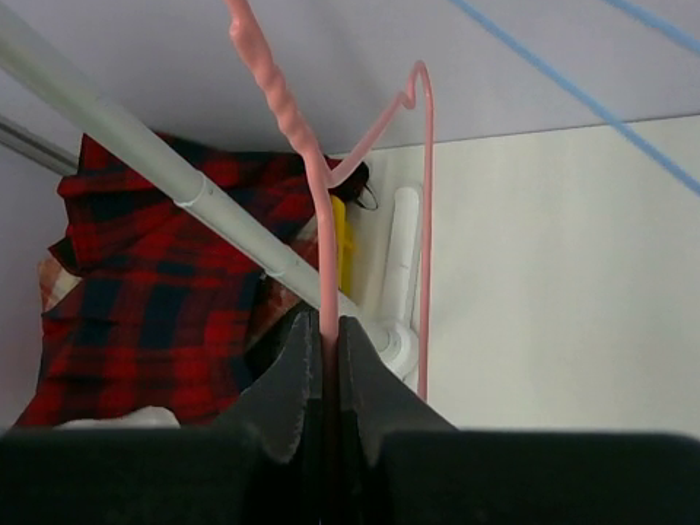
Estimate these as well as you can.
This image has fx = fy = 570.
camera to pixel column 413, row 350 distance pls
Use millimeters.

596

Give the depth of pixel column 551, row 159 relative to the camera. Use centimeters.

61.0

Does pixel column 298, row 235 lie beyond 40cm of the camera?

Yes.

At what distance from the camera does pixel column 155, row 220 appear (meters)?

0.607

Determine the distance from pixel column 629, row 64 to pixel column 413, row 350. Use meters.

0.334

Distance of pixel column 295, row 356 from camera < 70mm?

No.

